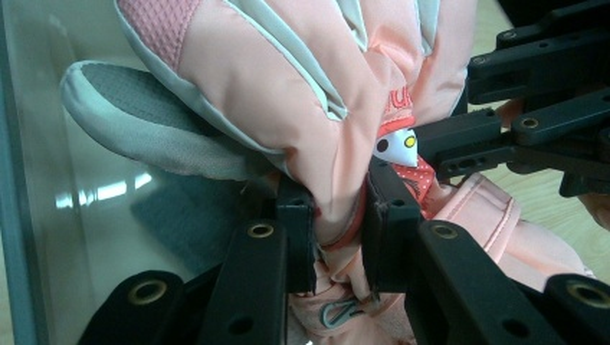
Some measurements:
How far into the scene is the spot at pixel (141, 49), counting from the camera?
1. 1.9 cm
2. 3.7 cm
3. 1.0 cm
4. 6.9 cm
4.
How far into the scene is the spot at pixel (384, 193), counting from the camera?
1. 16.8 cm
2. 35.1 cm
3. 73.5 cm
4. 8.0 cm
4.
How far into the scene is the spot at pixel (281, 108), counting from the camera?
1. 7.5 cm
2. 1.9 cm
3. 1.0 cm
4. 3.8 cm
1.
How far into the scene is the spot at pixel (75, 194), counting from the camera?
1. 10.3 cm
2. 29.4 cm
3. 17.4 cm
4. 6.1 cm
3.
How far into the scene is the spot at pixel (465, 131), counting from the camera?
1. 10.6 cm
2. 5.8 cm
1.
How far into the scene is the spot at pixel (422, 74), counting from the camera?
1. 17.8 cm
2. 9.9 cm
2.
